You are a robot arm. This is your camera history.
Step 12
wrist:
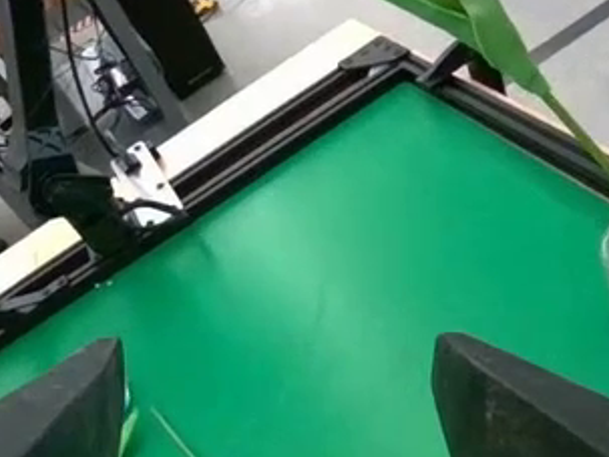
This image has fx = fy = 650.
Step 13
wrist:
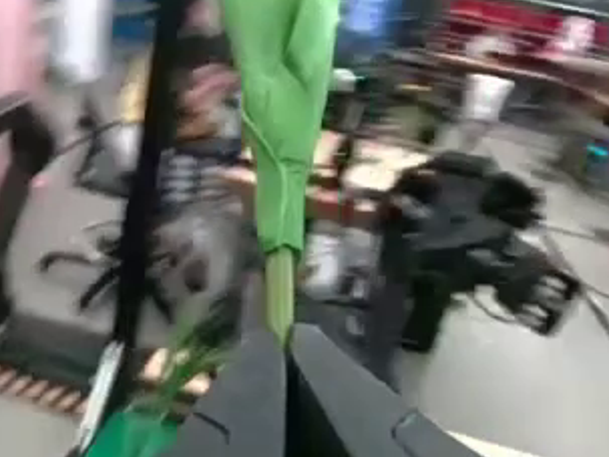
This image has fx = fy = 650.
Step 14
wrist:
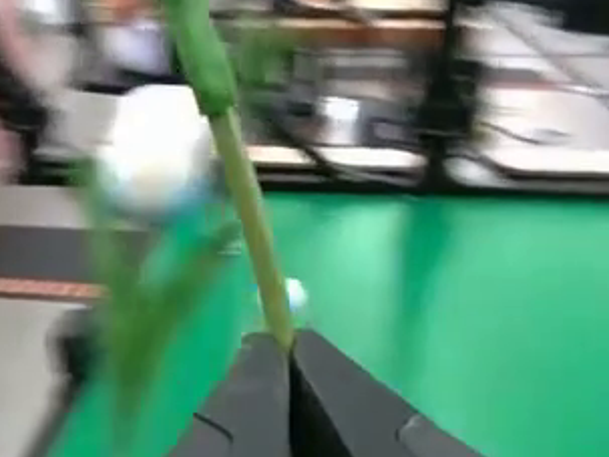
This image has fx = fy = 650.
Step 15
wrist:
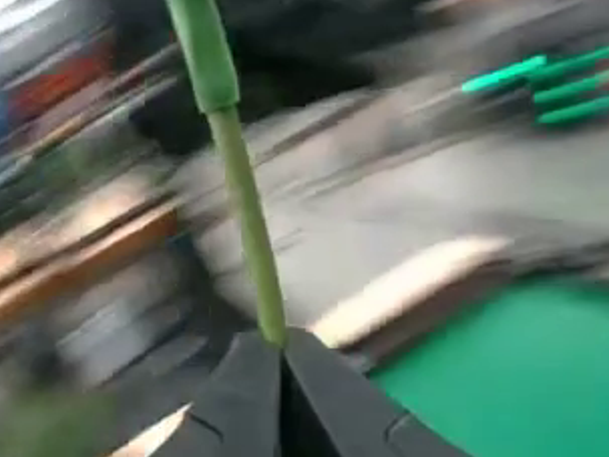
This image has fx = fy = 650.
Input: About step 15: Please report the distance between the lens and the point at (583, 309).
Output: 0.81 metres
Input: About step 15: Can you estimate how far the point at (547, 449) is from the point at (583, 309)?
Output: 0.23 metres
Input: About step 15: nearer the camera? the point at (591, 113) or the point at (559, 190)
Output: The point at (559, 190)
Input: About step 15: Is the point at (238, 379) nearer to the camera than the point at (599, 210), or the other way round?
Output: The point at (238, 379)
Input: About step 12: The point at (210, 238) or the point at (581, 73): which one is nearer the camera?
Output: The point at (210, 238)
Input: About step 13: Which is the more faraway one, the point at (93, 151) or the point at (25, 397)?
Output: The point at (93, 151)
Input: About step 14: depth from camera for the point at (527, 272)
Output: 0.83 metres
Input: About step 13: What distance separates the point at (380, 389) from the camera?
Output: 0.08 metres
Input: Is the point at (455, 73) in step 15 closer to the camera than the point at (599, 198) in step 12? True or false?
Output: False
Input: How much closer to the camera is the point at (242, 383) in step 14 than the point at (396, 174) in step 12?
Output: 0.57 metres
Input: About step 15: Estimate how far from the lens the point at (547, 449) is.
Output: 0.63 metres
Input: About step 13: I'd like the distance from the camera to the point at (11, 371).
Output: 2.50 metres
